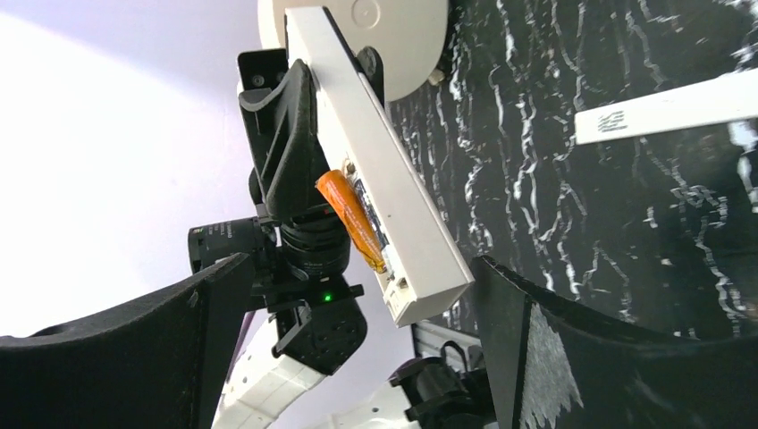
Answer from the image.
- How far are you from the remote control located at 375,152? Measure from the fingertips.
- 4 cm.
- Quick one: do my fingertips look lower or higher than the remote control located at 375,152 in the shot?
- Lower.
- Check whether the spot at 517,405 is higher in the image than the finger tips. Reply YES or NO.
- NO.
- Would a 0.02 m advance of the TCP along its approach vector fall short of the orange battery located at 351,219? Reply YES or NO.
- NO.
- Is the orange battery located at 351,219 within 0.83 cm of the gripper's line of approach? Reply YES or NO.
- NO.
